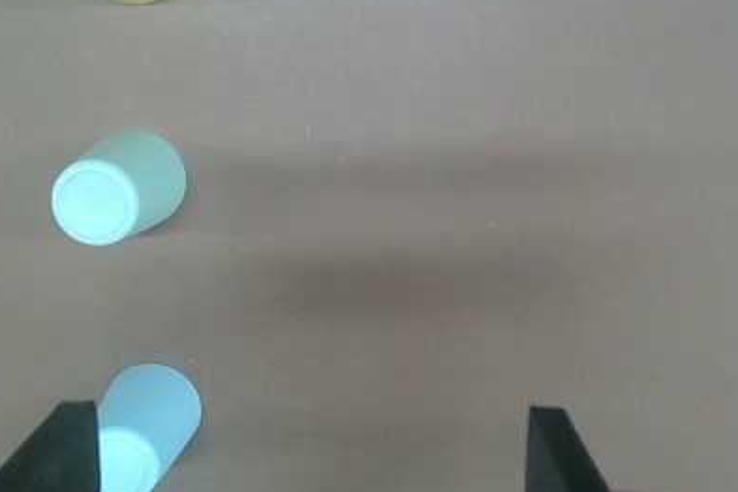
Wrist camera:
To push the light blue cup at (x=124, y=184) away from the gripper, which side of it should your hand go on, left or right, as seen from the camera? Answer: Right
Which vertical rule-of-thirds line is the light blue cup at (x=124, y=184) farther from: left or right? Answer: Right
